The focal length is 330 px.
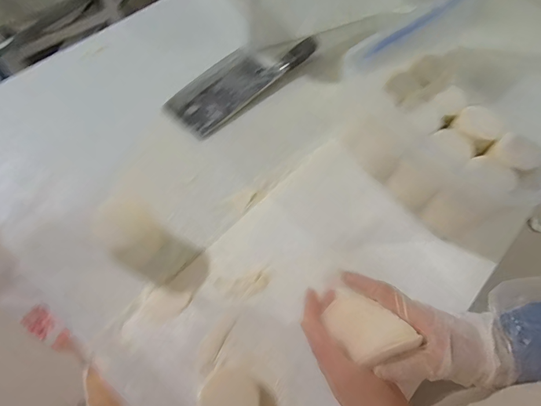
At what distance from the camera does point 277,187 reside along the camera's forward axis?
0.514 m

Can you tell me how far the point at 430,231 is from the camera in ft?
1.611

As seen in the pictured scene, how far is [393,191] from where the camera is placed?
51.4 centimetres

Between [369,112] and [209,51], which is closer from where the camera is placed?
[369,112]

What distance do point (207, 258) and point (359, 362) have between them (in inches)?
9.77

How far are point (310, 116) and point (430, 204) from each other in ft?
0.768

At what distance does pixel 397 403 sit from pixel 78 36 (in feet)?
4.810

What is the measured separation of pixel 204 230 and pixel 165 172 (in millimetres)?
120

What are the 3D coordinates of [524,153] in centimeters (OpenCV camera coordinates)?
(36.4, -7.0, 47.7)

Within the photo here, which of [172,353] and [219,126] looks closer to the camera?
[172,353]

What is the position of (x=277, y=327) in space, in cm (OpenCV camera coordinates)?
(0.9, 15.6, 41.6)

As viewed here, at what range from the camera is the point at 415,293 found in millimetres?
447

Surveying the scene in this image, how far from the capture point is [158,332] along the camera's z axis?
41.2cm

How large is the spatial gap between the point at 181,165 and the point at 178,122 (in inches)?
3.52

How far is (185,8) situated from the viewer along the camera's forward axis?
591mm

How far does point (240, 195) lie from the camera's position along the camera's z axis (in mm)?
505

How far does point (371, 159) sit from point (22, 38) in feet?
4.068

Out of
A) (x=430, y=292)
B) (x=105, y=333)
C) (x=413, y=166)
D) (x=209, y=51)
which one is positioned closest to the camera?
(x=105, y=333)

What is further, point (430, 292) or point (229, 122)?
point (229, 122)

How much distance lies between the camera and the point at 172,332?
1.359ft

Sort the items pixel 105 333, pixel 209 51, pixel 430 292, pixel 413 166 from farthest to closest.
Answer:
pixel 209 51, pixel 413 166, pixel 430 292, pixel 105 333

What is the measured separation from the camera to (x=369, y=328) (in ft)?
0.974

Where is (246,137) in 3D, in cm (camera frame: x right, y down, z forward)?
(-4.0, -10.9, 55.3)
